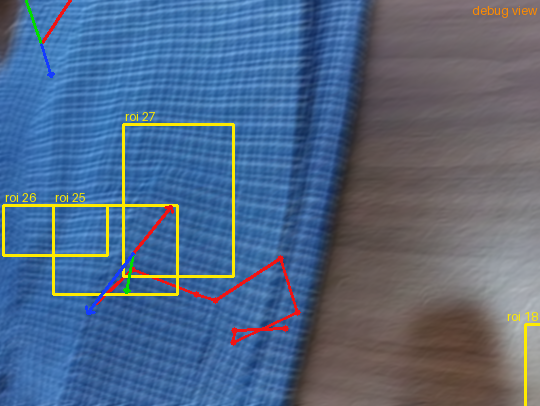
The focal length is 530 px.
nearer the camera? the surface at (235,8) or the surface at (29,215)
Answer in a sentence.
Looking at the surface at (235,8) and the surface at (29,215), what sits nearer the lens is the surface at (235,8).
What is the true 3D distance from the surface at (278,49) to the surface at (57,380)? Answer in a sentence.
A straight line from the surface at (278,49) to the surface at (57,380) would be 20.7 cm long.
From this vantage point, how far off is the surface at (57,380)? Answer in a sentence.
Seen from the camera, the surface at (57,380) lies at a depth of 26.0 cm.
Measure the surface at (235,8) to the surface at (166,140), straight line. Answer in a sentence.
A string stretched from the surface at (235,8) to the surface at (166,140) would measure 7.6 cm.
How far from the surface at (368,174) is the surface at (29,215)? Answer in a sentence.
As the crow flies, the surface at (29,215) to the surface at (368,174) is 20.4 cm.
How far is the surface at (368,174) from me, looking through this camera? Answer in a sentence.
Along the camera's viewing axis, the surface at (368,174) is 24.2 cm out.
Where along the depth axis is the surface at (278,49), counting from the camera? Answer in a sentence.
The distance from the camera to the surface at (278,49) is 24.7 cm.
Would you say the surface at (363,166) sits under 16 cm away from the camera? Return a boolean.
false
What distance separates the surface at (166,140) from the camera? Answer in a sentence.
The surface at (166,140) sits 26.0 cm from the camera.
